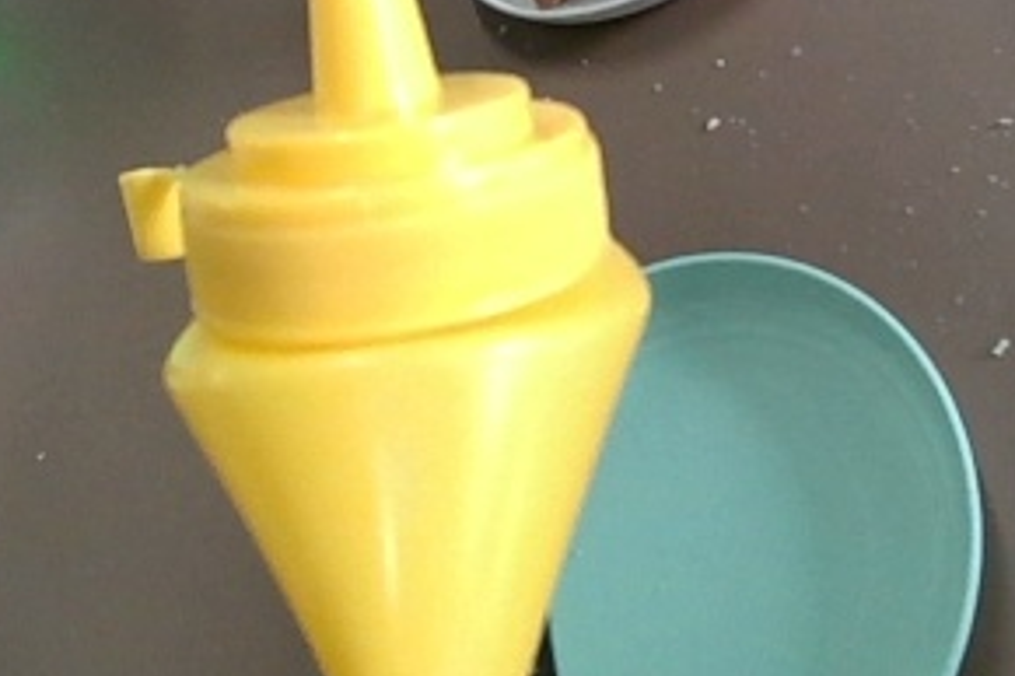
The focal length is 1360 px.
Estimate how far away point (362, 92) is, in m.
0.122
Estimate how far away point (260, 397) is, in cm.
11.2
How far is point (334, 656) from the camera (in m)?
0.115
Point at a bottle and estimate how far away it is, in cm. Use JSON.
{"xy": [400, 362], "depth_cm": 11.1}
